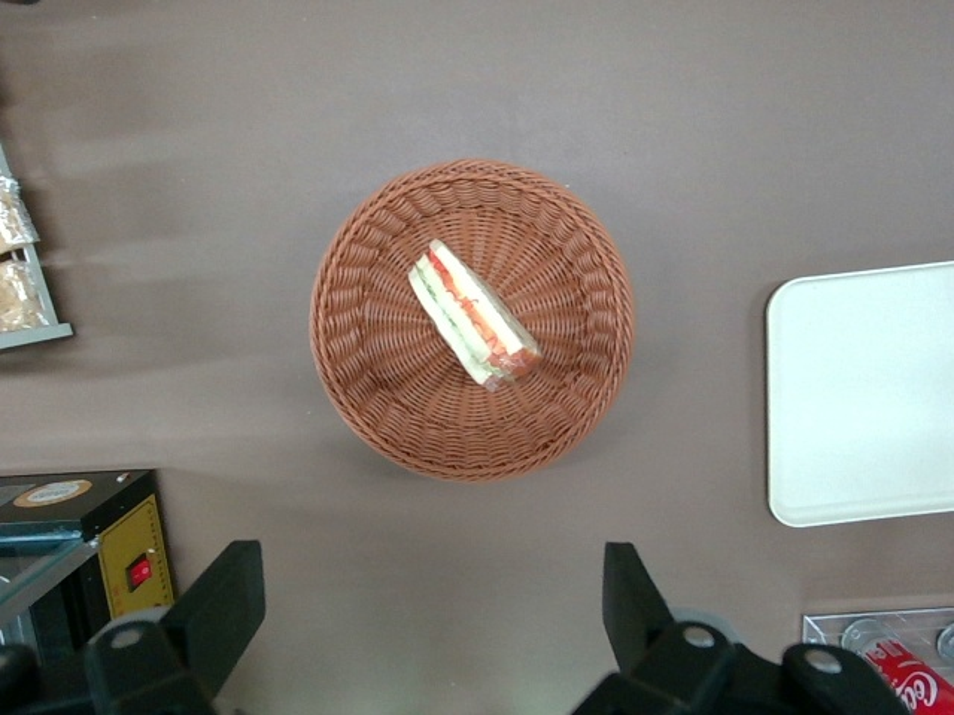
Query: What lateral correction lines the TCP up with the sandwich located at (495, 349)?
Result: Right 2.5 centimeters
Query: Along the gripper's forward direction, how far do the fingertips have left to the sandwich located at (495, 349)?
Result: 29.9 centimeters
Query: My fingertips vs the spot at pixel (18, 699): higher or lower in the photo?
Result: Higher
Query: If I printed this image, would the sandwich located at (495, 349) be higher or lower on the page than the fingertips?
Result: Higher
